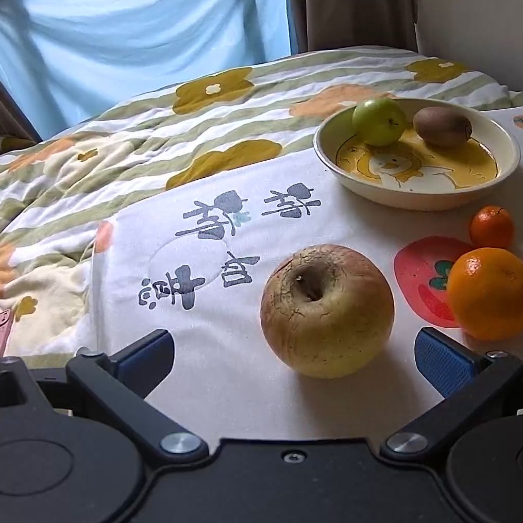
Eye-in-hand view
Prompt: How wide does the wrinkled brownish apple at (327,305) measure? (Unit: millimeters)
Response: I'd estimate 69 millimeters.

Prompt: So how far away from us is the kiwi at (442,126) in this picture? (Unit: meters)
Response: It's roughly 0.357 meters from the lens.

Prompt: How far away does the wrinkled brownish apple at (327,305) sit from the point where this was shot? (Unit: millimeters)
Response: 185 millimeters.

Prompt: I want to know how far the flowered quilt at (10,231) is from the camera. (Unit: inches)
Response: 30.1 inches, roughly.

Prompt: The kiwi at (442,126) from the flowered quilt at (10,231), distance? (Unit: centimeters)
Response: 95.3 centimeters

